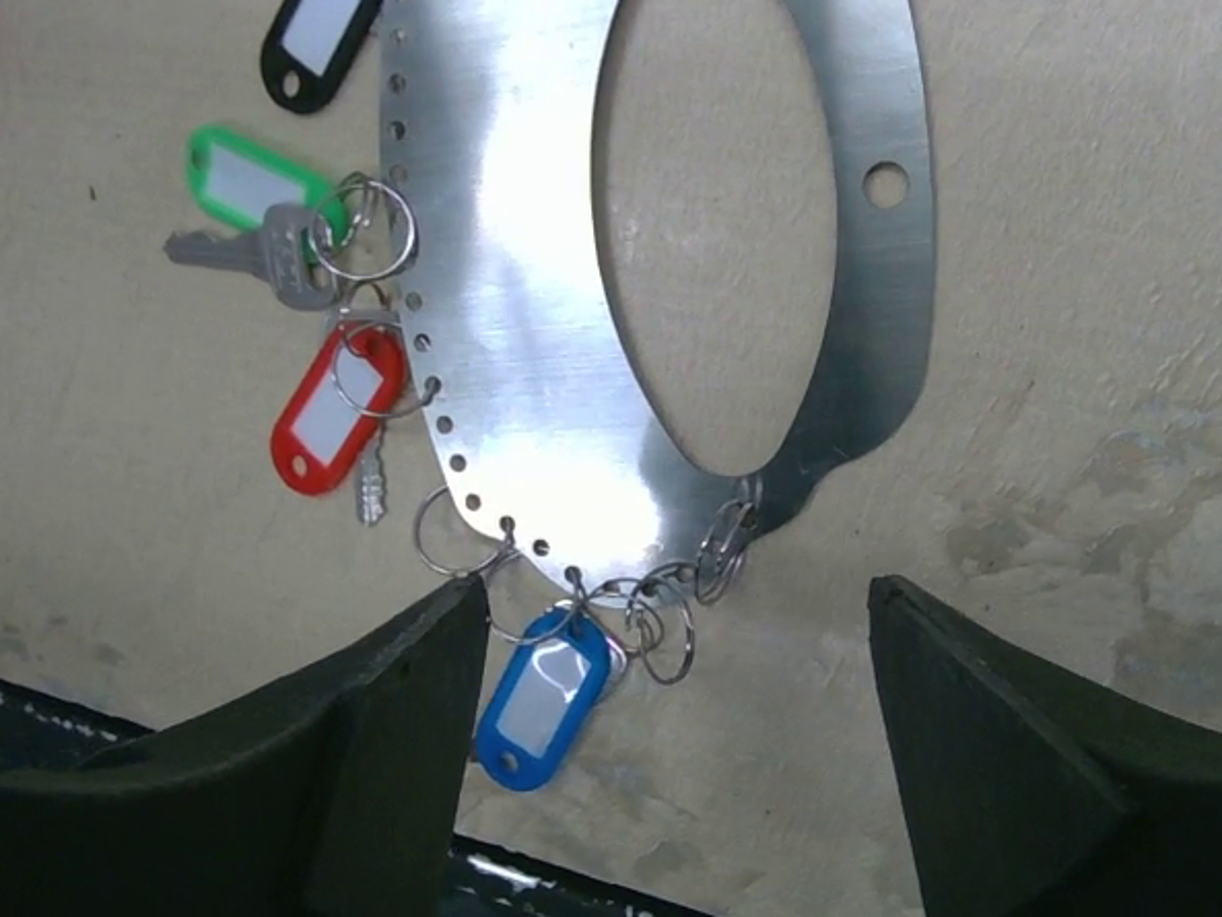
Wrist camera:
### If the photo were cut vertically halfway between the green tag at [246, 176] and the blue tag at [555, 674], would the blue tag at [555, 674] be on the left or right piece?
right

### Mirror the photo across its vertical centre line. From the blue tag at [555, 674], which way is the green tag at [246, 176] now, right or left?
right

